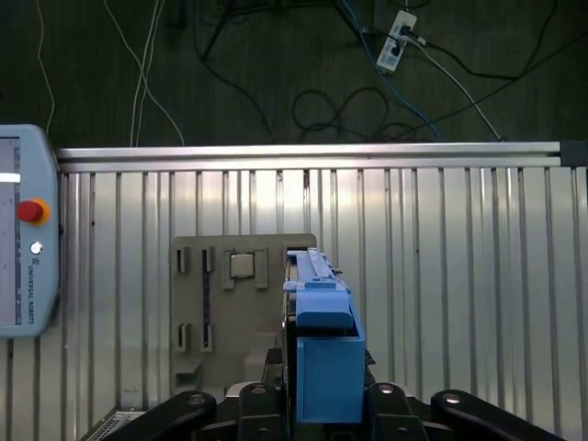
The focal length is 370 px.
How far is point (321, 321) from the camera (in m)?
0.110
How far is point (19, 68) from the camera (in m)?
1.426
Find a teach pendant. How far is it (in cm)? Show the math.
Position in the image: (23, 230)
Edge pixels: (29, 125), (29, 336)
Size in pixels = 336 − 125 = 211 px
Physical size ≈ 29.3 cm
Depth = focal length × physical size ÷ size in pixels = 370 × 29.3 ÷ 211 = 51.4 cm
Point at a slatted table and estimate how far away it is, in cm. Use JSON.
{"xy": [442, 276], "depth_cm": 53.5}
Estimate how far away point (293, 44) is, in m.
1.404
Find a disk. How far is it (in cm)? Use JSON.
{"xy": [322, 344], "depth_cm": 11.0}
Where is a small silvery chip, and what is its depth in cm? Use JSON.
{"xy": [243, 265], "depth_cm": 51.8}
